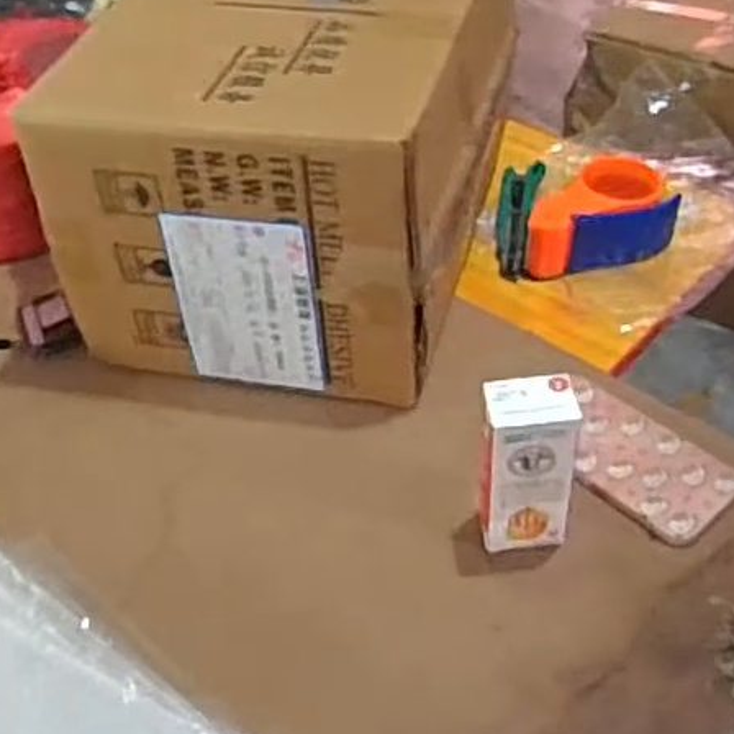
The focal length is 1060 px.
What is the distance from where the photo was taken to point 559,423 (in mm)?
640

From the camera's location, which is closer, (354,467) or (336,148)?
(336,148)

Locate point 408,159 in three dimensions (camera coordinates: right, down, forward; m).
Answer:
(0.026, -0.130, 0.666)

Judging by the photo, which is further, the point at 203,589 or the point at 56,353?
the point at 56,353

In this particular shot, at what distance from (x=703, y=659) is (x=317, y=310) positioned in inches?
13.71

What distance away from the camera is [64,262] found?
31.14 inches

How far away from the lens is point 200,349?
32.54 inches

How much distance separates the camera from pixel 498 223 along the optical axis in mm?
986

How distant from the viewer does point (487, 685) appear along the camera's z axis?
663 mm

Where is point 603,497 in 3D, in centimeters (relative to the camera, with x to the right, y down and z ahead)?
(16.5, 9.1, 74.1)

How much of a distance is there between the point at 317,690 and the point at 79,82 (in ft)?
1.441

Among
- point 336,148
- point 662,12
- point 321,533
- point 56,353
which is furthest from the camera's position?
point 662,12

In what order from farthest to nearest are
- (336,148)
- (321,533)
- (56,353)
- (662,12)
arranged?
(662,12)
(56,353)
(321,533)
(336,148)

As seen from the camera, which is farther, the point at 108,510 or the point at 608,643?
the point at 108,510

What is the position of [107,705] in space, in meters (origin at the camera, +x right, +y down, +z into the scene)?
(-0.143, 0.186, 0.593)

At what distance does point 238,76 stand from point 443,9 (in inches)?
6.52

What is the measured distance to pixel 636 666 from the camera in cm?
66.0

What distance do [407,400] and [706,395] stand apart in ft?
3.174

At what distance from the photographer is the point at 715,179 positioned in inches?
41.58

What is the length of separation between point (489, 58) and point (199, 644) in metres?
0.495

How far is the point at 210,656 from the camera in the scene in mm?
675

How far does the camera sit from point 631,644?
66.9cm

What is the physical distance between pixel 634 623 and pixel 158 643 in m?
0.303
